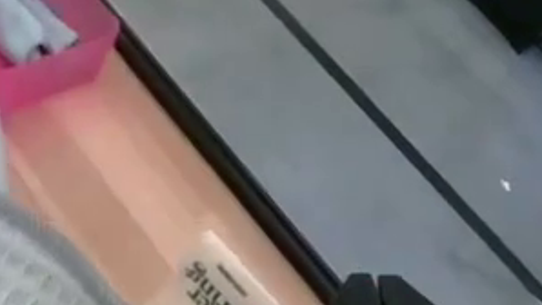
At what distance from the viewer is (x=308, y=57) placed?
79.14 inches

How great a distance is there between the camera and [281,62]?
6.382 feet

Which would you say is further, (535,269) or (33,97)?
(535,269)

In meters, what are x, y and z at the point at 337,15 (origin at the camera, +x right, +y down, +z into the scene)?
(0.251, -0.506, 2.214)

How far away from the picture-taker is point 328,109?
6.217 ft

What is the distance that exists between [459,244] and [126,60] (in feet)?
4.528

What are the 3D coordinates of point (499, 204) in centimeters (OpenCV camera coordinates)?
(77.7, 17.5, 192.9)

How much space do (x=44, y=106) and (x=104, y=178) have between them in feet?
0.307

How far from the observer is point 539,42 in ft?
8.395

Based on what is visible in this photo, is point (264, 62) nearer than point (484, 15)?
Yes

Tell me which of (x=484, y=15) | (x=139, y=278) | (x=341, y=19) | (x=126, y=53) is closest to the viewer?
(x=139, y=278)

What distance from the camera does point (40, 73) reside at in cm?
53.0

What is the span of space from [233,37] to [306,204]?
2.072 ft

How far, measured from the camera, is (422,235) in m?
1.724

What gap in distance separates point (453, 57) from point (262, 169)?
3.668 feet

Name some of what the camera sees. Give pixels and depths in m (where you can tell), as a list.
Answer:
- sewn label [217,300]
- basket [57,77]: 0.552 m

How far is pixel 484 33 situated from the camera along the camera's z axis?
2552 mm

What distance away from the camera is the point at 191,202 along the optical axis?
1.884 ft
